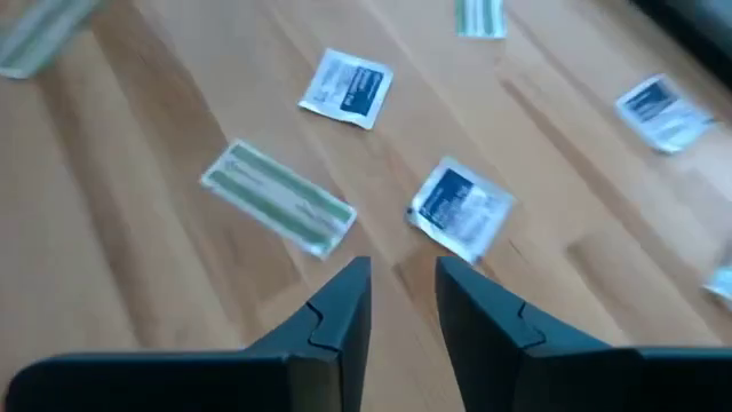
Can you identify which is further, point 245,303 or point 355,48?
point 355,48

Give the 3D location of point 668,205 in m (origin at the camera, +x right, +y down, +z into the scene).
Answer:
(0.188, -0.001, 0.233)

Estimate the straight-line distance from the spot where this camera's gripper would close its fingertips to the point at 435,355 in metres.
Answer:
0.106

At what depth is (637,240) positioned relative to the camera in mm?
224

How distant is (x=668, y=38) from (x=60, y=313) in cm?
44.2

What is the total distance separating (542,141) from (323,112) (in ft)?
0.479

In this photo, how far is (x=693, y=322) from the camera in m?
0.209

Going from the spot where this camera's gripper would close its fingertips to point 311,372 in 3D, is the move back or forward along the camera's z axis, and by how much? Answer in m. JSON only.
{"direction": "back", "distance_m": 0.066}

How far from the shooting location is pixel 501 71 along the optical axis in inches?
10.30

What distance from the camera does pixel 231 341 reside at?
191 millimetres

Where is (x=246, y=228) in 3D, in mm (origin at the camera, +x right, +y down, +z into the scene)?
(-73, 12, 212)

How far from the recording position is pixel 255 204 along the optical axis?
0.217 metres

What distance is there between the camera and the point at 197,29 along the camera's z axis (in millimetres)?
257

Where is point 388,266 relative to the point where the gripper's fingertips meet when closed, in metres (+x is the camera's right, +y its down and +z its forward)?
(-0.002, 0.015, 0.100)

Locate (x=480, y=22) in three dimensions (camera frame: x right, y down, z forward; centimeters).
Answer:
(8.0, -13.9, 27.6)

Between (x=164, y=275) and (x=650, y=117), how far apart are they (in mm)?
328

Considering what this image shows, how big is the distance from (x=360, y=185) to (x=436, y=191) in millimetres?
46

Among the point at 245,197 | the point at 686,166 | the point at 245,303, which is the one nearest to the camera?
the point at 245,303

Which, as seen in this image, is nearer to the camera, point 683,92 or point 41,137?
point 41,137

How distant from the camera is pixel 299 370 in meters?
0.038

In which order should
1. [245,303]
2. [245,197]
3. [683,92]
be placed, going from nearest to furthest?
[245,303] → [245,197] → [683,92]

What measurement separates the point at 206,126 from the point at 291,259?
0.336 feet

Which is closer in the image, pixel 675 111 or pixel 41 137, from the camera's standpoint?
pixel 41 137

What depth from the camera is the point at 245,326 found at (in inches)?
7.62

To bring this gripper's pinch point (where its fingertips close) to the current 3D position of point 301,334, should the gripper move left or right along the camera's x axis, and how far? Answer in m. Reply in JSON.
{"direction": "left", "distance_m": 0.023}

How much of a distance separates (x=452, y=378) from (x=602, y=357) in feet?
0.555

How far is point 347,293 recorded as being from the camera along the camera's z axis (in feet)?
0.258
